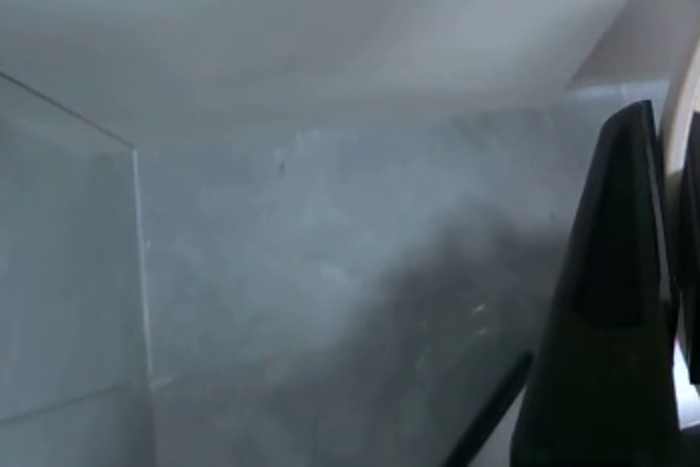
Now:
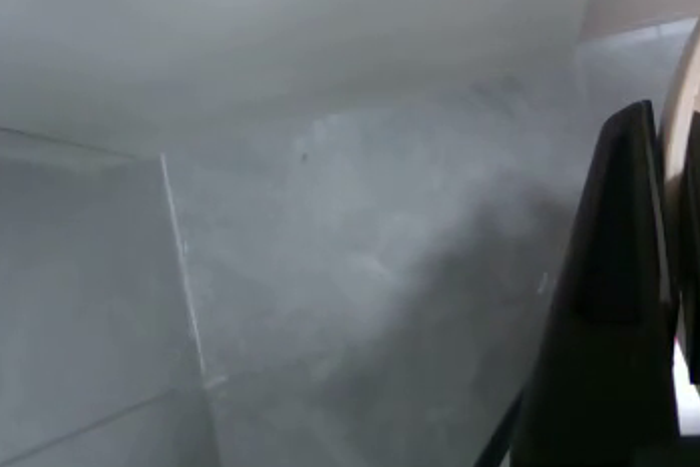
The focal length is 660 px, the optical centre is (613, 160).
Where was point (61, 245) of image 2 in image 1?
[56, 223]
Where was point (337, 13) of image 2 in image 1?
[403, 34]
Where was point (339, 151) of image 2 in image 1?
[318, 165]
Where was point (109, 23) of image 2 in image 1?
[229, 17]
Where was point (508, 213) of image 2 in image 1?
[472, 238]
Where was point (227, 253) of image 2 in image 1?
[192, 253]
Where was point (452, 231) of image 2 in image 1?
[418, 250]
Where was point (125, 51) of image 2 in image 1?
[219, 42]
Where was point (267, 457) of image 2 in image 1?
[205, 464]
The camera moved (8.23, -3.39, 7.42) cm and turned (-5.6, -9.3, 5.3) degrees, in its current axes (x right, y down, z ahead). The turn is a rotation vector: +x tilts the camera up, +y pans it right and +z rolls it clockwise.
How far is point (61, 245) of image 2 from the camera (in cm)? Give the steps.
Same point in image 1: (56, 223)
Lens distortion: small
With the camera's turn undone = (56, 223) rotated by (5.6, 9.3, -5.3) degrees = (226, 196)
Shift in x = 226 − 61 = 165 px
Pixels from centre = 226 − 613 = -387 px
Depth = (focal length × move right − pixels from centre × move ahead) ÷ shift = (660 × 8.23 − (-387) × 7.42) ÷ 165 = (5431.8 − (-2871.54)) ÷ 165 = 8303.34 ÷ 165 = 50.3 cm
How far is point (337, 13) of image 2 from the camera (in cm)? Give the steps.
Same point in image 1: (403, 34)
Lens distortion: small
With the camera's turn undone = (403, 34) rotated by (5.6, 9.3, -5.3) degrees = (499, -13)
Shift in x = 499 − 337 = 162 px
Pixels from centre = 499 − 613 = -114 px
Depth = (focal length × move right − pixels from centre × move ahead) ÷ shift = (660 × 8.23 − (-114) × 7.42) ÷ 162 = (5431.8 − (-845.88)) ÷ 162 = 6277.68 ÷ 162 = 38.8 cm
